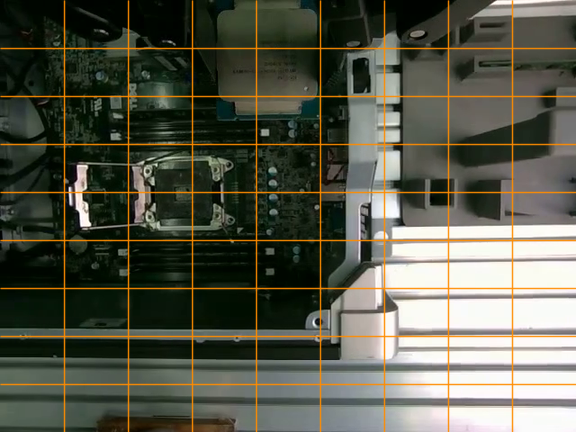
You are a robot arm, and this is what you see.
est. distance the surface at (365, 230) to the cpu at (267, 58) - 12.2 cm
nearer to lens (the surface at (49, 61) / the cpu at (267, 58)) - The cpu at (267, 58)
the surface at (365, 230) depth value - 22.5 cm
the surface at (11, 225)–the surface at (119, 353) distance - 27.0 cm
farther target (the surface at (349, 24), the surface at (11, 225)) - The surface at (11, 225)
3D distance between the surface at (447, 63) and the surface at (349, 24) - 31.3 cm
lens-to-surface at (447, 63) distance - 35.8 cm
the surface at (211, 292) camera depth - 32.5 cm
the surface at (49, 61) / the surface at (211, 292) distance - 28.9 cm
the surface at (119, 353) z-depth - 22.1 cm
